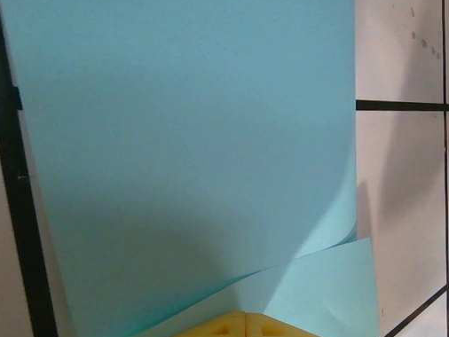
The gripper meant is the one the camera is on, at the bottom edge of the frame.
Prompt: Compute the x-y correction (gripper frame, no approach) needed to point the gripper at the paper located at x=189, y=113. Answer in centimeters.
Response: left 1.2 cm, up 5.5 cm

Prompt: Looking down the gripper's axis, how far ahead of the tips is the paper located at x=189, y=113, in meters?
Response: 0.014 m

